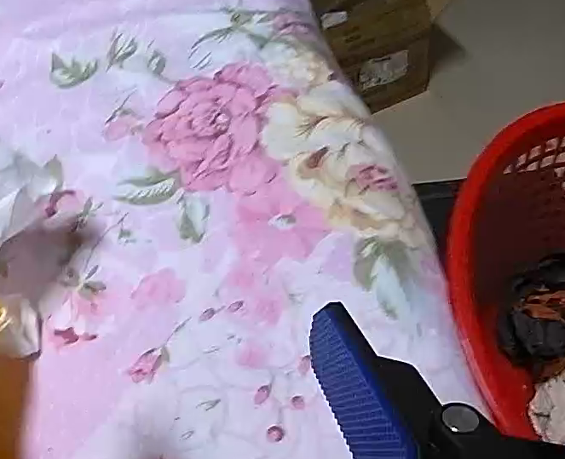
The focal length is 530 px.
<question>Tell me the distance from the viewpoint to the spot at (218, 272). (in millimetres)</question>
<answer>That's 208 millimetres.</answer>
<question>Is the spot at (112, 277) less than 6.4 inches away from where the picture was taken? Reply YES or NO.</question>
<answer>NO</answer>
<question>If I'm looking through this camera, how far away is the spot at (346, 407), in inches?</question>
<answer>About 4.1 inches from the camera.</answer>
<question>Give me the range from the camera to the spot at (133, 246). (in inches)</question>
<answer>8.7 inches from the camera.</answer>
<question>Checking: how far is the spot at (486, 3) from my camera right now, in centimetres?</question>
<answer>The depth is 135.8 centimetres.</answer>
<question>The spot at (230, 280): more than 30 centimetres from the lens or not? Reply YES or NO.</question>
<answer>NO</answer>
